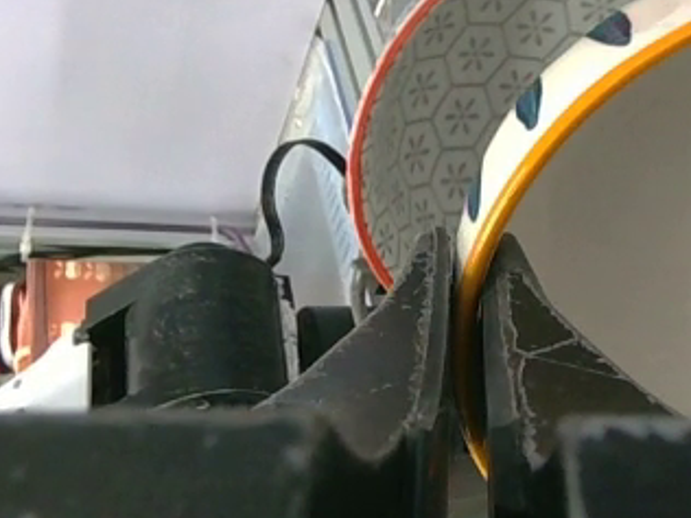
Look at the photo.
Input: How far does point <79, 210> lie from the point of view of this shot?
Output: Maybe 72.9 cm.
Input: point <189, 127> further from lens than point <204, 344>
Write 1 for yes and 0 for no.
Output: 1
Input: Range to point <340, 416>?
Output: Maybe 7.6 cm.
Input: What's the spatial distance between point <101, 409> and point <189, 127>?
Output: Looks like 37.2 cm.
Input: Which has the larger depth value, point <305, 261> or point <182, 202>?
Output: That's point <182, 202>.
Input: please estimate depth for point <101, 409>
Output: Depth: 35.0 cm.
